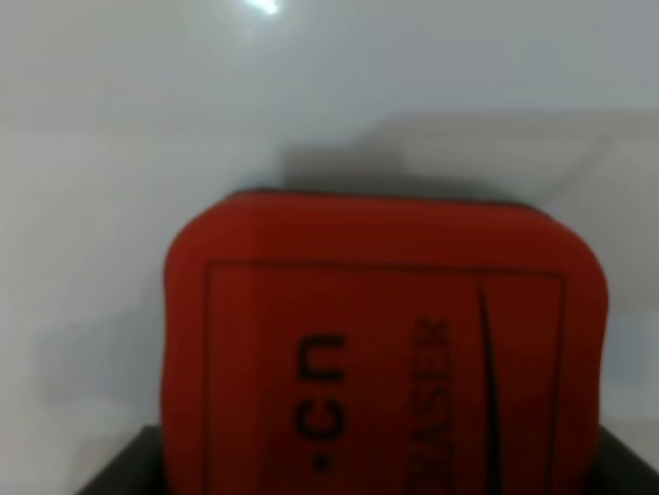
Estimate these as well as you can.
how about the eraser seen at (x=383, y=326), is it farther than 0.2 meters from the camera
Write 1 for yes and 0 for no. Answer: 0
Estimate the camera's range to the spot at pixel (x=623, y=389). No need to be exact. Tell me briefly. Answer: I'd estimate 0.14 meters.
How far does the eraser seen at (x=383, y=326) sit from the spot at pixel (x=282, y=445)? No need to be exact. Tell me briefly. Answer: Around 0.02 meters, point to point.
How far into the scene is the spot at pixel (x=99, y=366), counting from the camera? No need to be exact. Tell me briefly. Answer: About 0.14 meters from the camera.
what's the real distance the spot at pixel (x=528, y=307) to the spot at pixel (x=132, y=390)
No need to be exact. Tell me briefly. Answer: I'd say 0.08 meters.
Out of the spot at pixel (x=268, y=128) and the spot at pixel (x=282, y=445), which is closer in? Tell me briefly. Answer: the spot at pixel (x=282, y=445)
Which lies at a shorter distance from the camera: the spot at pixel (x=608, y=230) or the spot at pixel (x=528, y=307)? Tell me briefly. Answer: The spot at pixel (x=528, y=307), I think.
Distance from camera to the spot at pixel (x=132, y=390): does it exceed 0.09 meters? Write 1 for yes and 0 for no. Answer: 1
